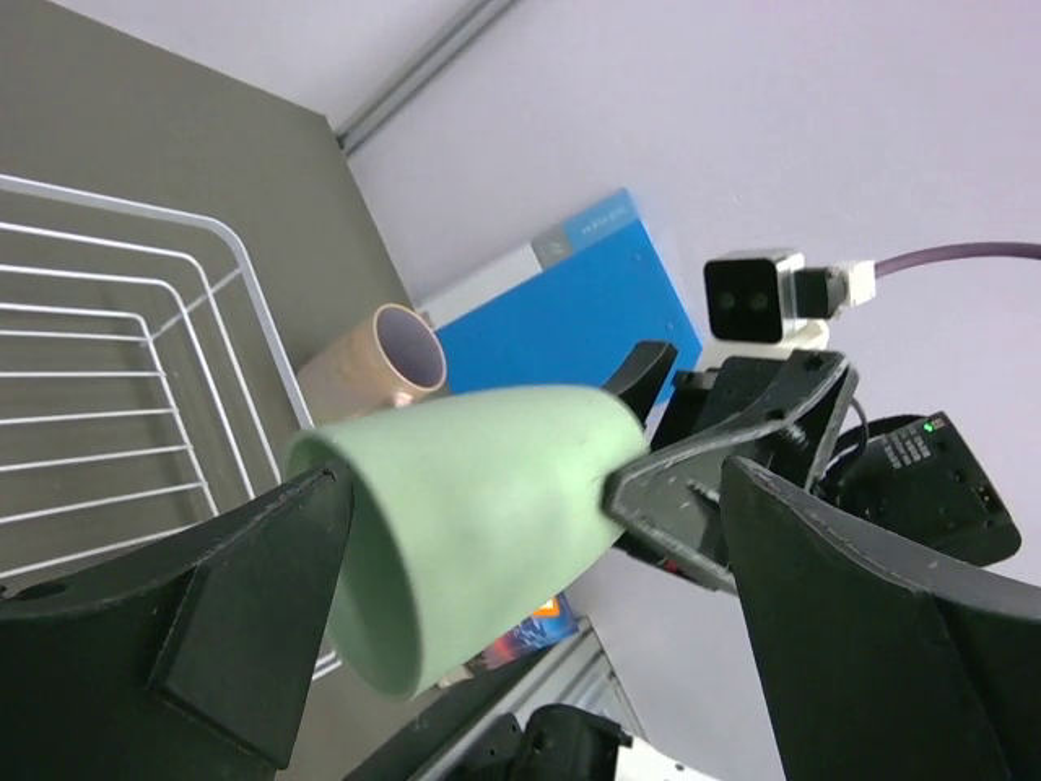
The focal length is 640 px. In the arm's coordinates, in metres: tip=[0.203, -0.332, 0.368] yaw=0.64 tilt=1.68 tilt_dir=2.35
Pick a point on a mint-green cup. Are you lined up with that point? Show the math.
Mint-green cup: pixel (479, 487)
Going straight down, the gripper lands at: (474, 505)
Gap right in the picture ≈ 0.001 m
Gap up in the picture ≈ 0.006 m
Picture right, in the arm's axes = (cos(yaw), sin(yaw)) = (cos(0.64), sin(0.64)) = (0.802, 0.597)
Picture up, in the arm's axes = (-sin(yaw), cos(yaw)) = (-0.597, 0.802)
Move = gap right × picture right + gap up × picture up = 0.001 × (0.802, 0.597) + 0.006 × (-0.597, 0.802) = (-0.003, 0.005) m
Target = tip + move = (0.203, -0.332) + (-0.003, 0.005) = (0.200, -0.327) m
Length of the move = √((-0.003)² + 0.005²) = 0.006 m
Lined up (within 0.02 m)? 0.006 < 0.02, so yes
